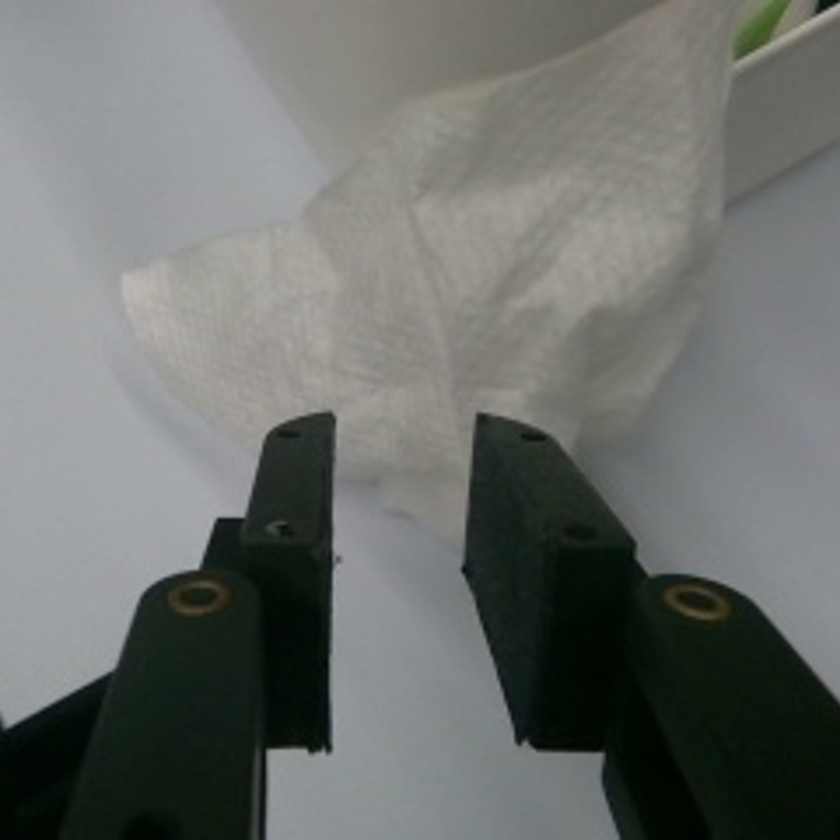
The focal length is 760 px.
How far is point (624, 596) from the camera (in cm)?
7.4
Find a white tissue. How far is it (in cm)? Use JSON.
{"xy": [463, 316], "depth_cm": 15.3}
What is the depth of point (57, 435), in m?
0.253
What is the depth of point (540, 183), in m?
0.143
